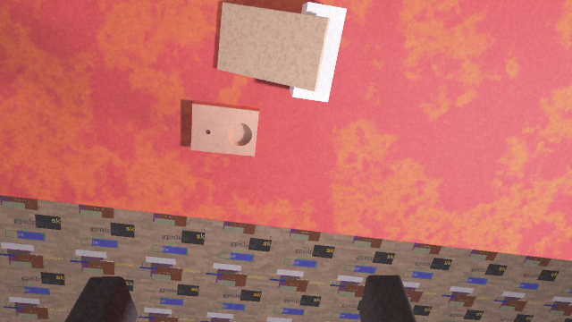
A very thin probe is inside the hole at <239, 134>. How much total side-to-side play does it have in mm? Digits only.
28
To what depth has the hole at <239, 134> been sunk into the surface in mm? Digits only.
10
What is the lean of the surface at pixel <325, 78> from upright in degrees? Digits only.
90
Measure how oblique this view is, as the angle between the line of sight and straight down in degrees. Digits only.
22
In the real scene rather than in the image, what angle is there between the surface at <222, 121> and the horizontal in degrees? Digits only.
0
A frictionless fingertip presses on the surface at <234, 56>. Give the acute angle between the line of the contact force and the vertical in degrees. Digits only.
28
